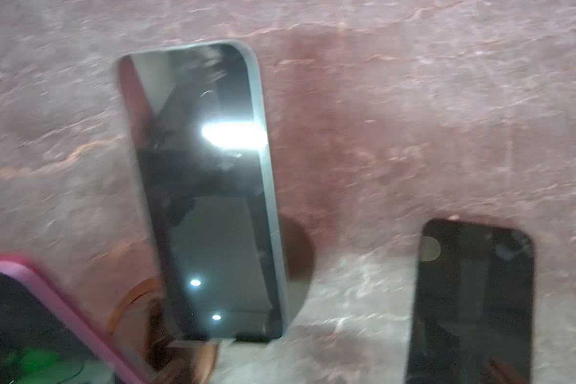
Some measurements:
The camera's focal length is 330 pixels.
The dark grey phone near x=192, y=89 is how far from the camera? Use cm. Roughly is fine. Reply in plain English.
From the viewpoint of this photo, the dark grey phone near x=192, y=89 is 15 cm away.
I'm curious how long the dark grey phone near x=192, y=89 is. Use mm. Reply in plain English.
The longest side of the dark grey phone near x=192, y=89 is approximately 143 mm.
